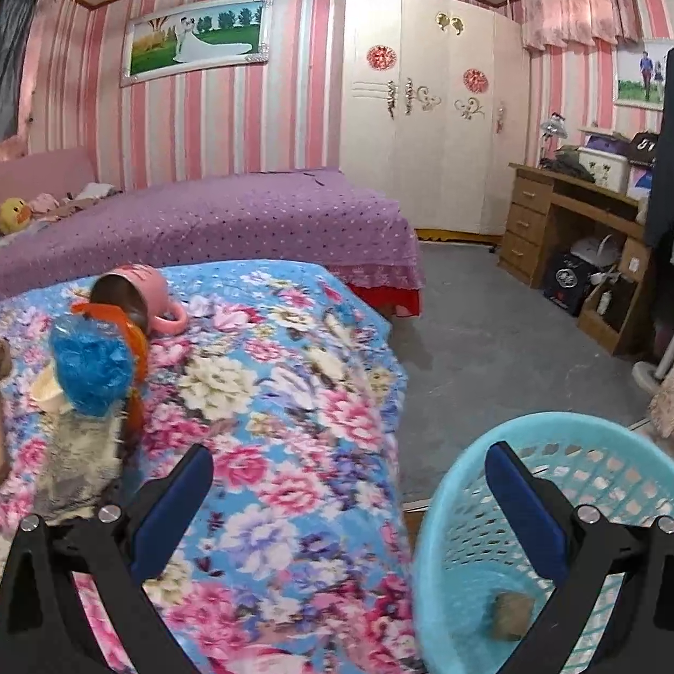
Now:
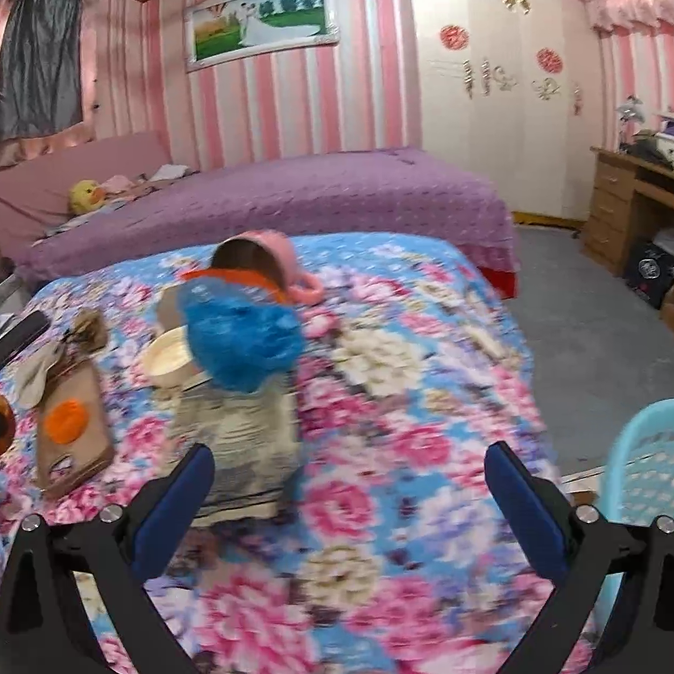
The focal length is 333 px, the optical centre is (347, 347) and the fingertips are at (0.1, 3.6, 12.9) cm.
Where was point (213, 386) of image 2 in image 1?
[74, 411]
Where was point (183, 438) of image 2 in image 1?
[51, 455]
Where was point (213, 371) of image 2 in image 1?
[71, 398]
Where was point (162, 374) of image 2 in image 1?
[45, 401]
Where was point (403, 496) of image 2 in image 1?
[214, 511]
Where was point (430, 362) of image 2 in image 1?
[261, 387]
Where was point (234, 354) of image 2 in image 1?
[81, 383]
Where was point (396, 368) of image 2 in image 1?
[229, 393]
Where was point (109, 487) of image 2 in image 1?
[4, 499]
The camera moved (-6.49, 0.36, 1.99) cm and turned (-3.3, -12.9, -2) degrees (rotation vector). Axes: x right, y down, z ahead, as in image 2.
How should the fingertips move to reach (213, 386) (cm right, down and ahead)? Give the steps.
Same point in image 1: (74, 411)
Lens distortion: too large to triangulate
Depth ≈ 19.0 cm
Right of the camera ≈ -8.1 cm
Down from the camera ≈ 2.4 cm
Offset = (right, down, depth) - fingertips = (-8.1, 2.4, 19.0) - (0.1, 3.6, 12.9) = (-8.2, -1.2, 6.1) cm
Between the fingers? no
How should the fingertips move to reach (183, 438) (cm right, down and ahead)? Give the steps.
Same point in image 1: (51, 455)
Lens distortion: too large to triangulate
Depth ≈ 16.3 cm
Right of the camera ≈ -9.1 cm
Down from the camera ≈ 5.0 cm
Offset = (right, down, depth) - fingertips = (-9.1, 5.0, 16.3) - (0.1, 3.6, 12.9) = (-9.2, 1.4, 3.4) cm
Between the fingers? no
